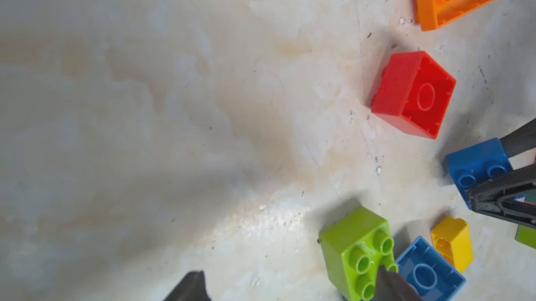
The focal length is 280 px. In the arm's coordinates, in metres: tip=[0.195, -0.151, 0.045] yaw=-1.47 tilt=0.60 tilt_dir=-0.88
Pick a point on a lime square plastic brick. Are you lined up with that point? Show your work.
Lime square plastic brick: at (351, 249)
Where the gripper would land if it went straight down: (247, 233)
Gap right in the picture ≈ 0.045 m
Gap up in the picture ≈ -0.012 m
Picture right, in the arm's axes = (cos(yaw), sin(yaw)) = (cos(-1.47), sin(-1.47)) = (0.101, -0.995)
Picture up, in the arm's axes = (-sin(yaw), cos(yaw)) = (0.995, 0.101)
Move = gap right · picture right + gap up · picture up = 0.045 · (0.101, -0.995) + (-0.012) · (0.995, 0.101) = (-0.007, -0.046) m
New position = tip + move = (0.195, -0.151) + (-0.007, -0.046) = (0.188, -0.197) m
Distance to move = √((-0.007)² + (-0.046)²) = 0.047 m
Lined up (within 0.02 m)? 0.047 ≥ 0.02, so no
